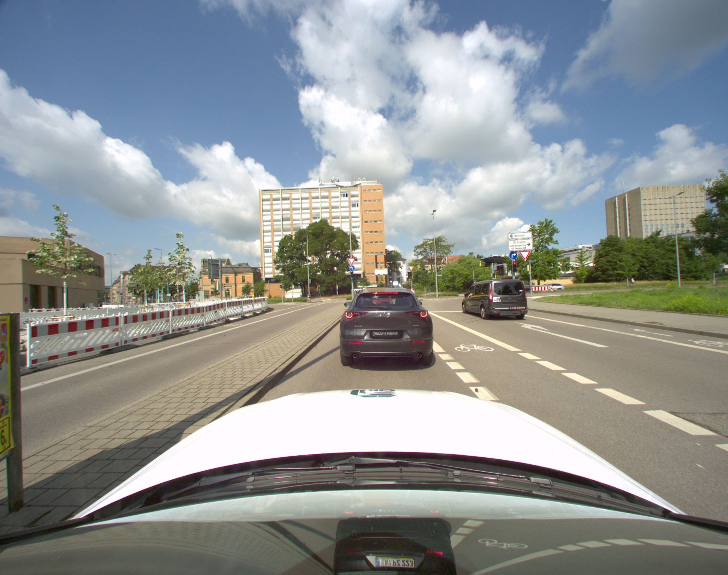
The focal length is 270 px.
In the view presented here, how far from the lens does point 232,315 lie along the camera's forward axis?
15.5 m

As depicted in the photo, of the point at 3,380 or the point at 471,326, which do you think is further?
the point at 471,326

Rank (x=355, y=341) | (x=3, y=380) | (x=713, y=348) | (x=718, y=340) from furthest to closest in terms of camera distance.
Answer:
1. (x=718, y=340)
2. (x=713, y=348)
3. (x=3, y=380)
4. (x=355, y=341)

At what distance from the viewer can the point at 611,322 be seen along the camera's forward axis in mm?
10445

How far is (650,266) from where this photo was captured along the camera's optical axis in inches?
2528

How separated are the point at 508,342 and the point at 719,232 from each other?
89.1 metres

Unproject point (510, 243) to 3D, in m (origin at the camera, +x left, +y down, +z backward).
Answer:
(-10.31, -3.05, -19.92)

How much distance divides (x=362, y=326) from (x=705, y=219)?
9468cm

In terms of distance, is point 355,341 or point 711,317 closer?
point 355,341

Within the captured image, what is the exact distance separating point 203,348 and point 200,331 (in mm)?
5036

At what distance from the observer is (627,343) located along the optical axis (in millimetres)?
6905

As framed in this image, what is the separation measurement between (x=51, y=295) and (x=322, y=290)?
150 ft

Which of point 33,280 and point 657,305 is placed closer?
point 657,305

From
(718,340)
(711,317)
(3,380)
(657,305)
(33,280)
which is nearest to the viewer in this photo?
(3,380)

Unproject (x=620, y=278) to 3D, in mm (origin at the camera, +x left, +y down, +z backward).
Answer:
(-60754, -1837, -65841)

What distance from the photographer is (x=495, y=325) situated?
10.3 meters

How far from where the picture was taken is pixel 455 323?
37.4 ft

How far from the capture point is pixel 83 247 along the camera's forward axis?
42.3 ft

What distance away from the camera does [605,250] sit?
2380 inches

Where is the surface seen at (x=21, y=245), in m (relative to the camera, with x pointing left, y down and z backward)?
(31.67, -3.66, -24.81)

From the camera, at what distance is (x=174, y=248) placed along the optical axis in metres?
18.2

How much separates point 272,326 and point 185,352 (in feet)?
14.9

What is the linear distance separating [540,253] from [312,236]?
50959 millimetres
